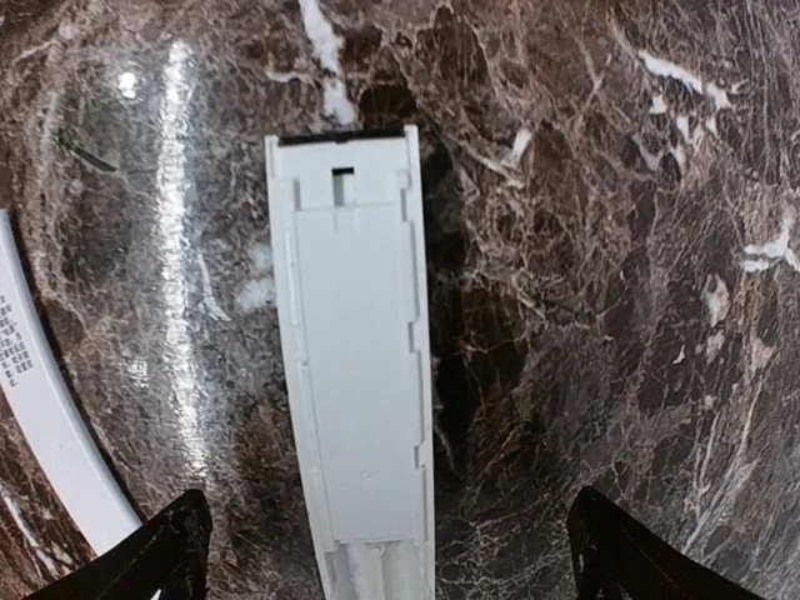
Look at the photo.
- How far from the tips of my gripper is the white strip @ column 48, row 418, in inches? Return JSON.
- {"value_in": 4.1}
